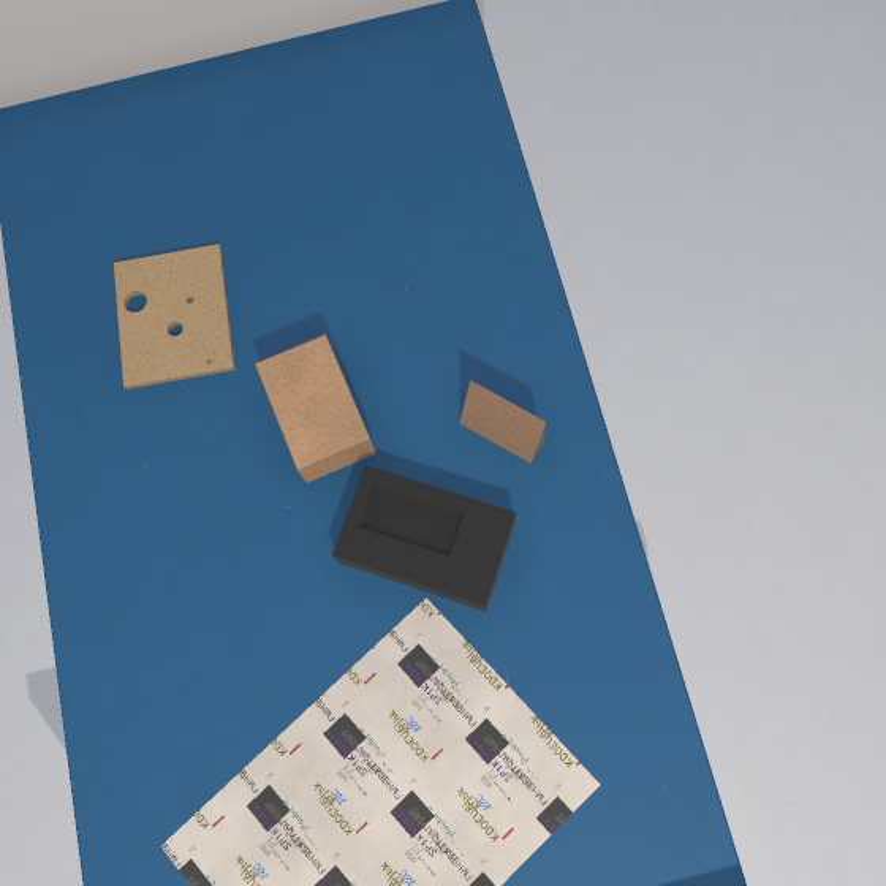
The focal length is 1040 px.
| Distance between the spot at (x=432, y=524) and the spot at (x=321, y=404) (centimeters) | 14.3 |
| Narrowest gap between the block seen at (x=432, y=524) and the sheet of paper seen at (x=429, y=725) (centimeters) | 0.5 |
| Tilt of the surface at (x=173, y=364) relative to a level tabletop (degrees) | 0 |
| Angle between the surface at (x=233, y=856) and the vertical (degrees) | 90 |
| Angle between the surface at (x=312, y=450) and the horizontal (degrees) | 1 |
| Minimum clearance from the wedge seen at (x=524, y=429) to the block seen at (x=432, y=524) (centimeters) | 5.5 |
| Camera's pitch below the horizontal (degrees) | 73 |
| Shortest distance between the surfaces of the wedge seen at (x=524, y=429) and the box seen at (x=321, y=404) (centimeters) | 8.0 |
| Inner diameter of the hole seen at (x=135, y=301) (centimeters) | 2.2 |
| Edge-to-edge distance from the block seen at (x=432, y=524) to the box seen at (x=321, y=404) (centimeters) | 1.7 |
